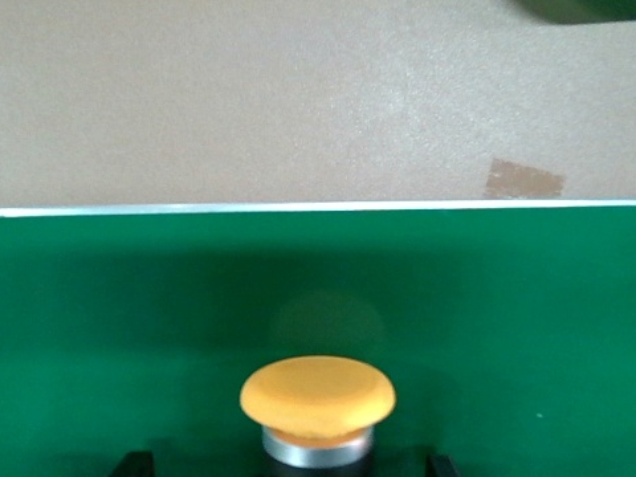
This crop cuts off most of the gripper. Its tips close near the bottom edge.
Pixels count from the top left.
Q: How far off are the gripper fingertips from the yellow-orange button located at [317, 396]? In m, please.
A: roughly 0.050 m
